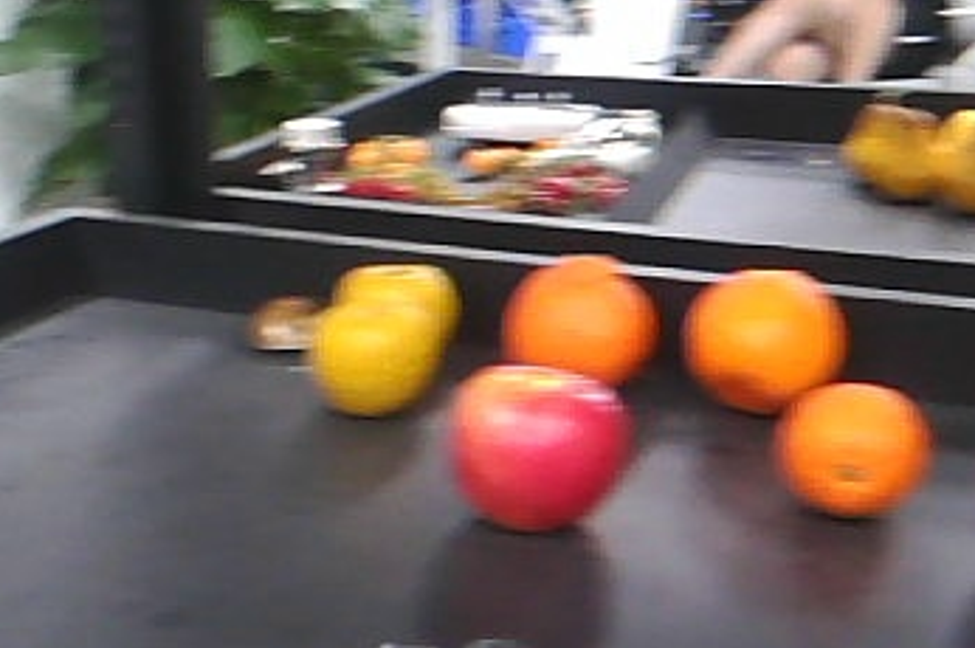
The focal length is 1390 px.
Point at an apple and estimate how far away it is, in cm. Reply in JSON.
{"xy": [539, 435], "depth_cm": 72.8}
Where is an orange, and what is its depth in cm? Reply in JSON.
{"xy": [765, 328], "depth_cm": 88.7}
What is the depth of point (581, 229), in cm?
111.0
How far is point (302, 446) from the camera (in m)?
0.885
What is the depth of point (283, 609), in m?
0.689
